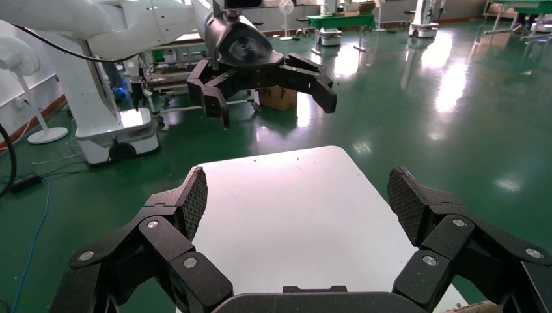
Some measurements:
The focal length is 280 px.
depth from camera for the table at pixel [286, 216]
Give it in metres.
0.79 meters
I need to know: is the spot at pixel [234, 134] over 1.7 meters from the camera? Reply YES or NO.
YES
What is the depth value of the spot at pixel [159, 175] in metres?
2.12 meters
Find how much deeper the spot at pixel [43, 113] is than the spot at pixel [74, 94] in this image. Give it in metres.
1.24 meters
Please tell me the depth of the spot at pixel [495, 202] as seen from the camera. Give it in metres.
1.80 meters
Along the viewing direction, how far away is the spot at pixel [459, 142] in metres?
2.42 meters
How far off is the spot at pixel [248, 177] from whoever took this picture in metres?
0.94 meters
